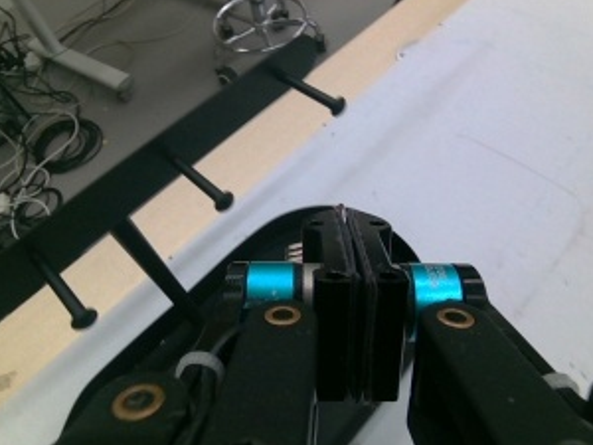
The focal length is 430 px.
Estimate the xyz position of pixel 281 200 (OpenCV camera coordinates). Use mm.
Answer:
(-14, -20, 395)

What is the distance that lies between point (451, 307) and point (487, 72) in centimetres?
45.3

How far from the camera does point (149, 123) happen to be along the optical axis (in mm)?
1447

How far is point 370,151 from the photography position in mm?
413

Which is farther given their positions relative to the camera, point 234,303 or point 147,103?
point 147,103

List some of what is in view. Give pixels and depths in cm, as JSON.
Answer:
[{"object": "crossbar", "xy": [127, 202], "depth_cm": 17.9}]

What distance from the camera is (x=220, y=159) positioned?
0.447m

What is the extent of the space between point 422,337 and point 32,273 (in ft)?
0.508

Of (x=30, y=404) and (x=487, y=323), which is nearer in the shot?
(x=487, y=323)

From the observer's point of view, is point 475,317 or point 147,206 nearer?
point 475,317

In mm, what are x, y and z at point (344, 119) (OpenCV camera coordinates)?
(49, -105, 437)

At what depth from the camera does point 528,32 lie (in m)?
0.480

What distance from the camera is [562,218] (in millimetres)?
355

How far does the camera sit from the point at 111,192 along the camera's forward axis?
0.172 meters

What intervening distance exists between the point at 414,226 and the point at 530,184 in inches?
4.43

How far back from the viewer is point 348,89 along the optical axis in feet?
1.579

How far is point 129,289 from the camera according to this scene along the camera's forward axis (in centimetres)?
36.7

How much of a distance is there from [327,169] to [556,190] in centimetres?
20.2
